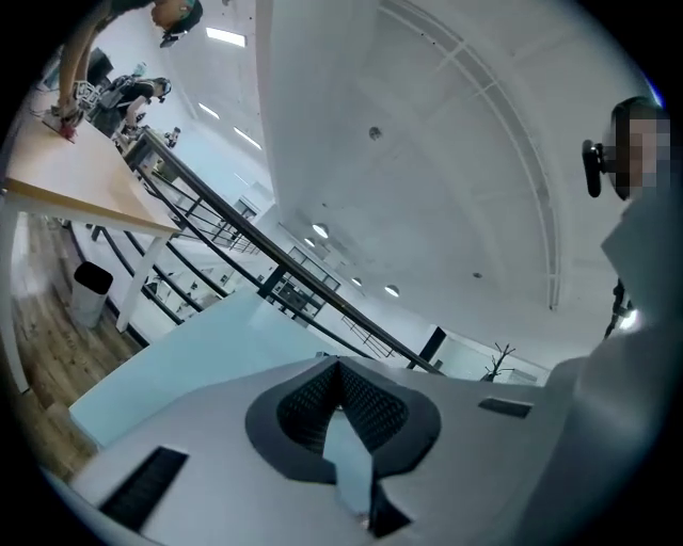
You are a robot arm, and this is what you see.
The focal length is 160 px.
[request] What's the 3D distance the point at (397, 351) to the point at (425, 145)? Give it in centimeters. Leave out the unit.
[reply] 234.1
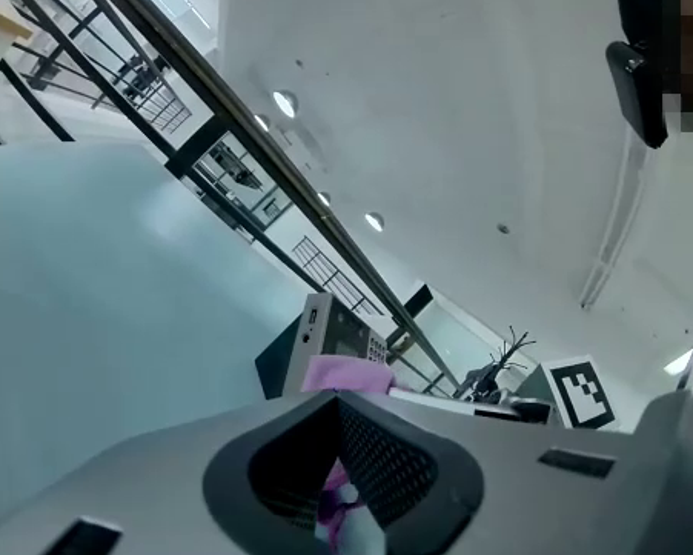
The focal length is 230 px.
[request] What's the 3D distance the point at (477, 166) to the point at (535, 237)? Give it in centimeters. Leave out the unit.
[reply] 109.3
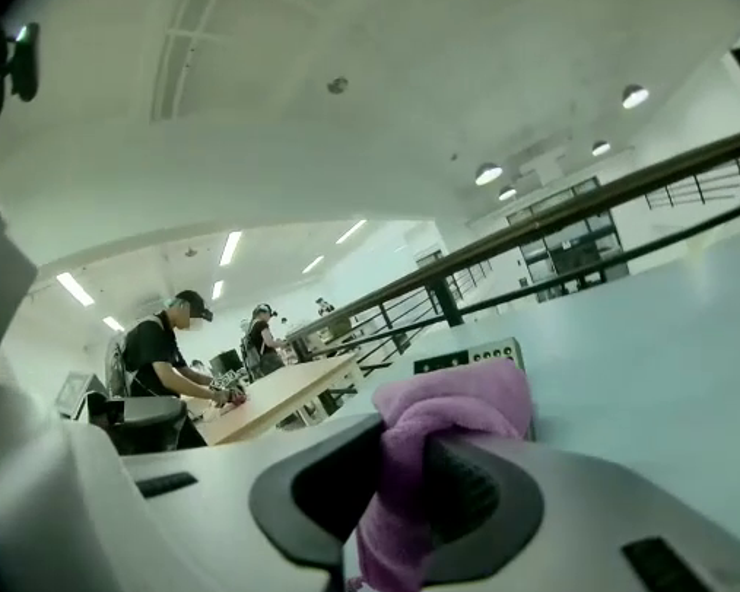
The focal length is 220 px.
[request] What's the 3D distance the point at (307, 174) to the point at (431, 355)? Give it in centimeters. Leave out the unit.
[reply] 247.5
